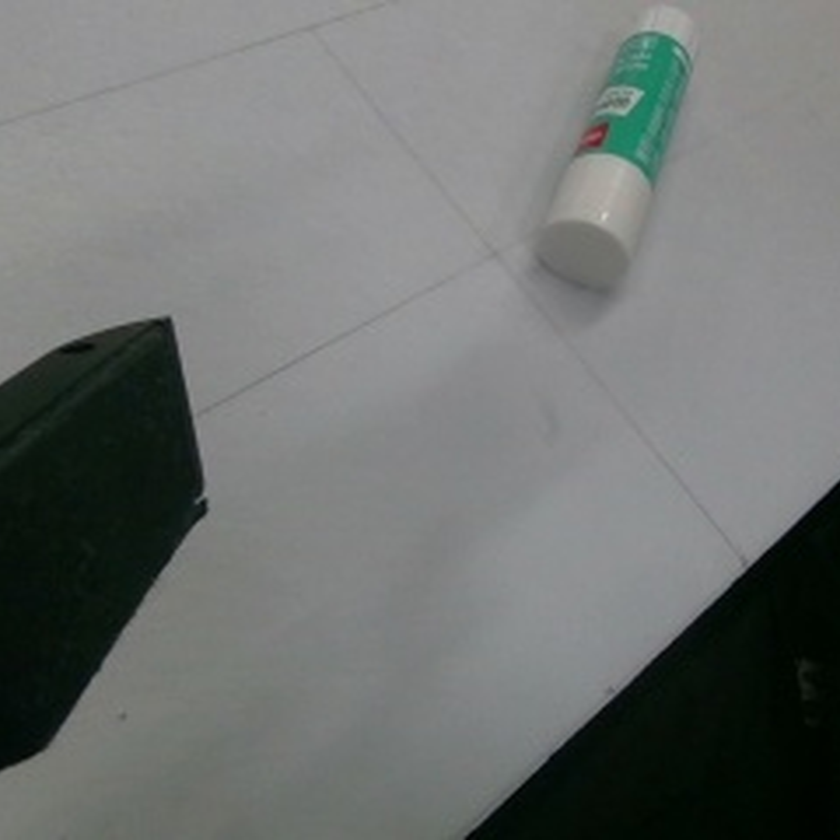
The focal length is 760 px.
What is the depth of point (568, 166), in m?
0.21
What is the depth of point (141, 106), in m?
0.20
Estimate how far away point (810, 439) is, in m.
0.22
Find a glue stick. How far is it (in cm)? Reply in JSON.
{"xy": [600, 204], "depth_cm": 19.7}
